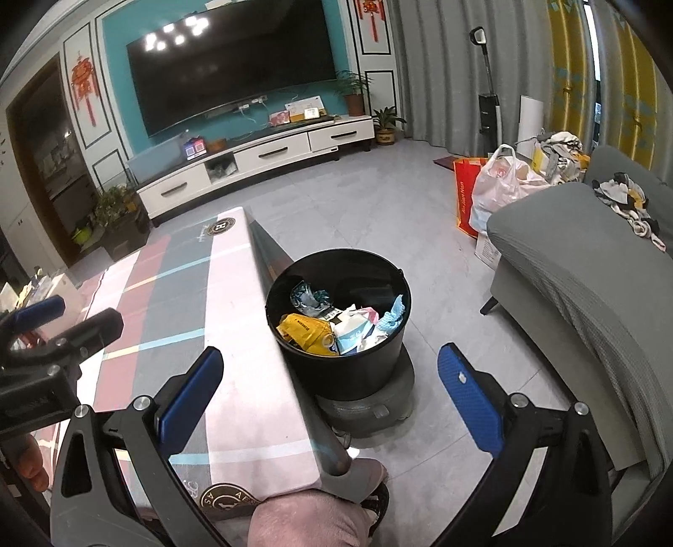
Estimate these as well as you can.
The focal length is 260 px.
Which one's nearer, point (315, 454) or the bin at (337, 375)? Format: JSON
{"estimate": "point (315, 454)"}

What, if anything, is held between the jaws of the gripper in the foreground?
Nothing

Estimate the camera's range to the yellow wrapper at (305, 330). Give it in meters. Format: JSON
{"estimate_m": 0.325}

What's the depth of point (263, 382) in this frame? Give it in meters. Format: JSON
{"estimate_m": 0.307}

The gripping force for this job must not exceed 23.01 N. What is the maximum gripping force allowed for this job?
The maximum gripping force allowed is 23.01 N.

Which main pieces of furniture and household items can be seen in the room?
Table, bin, sofa, TV, TV cabinet, plants, bags, curtains

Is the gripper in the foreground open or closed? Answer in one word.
Open

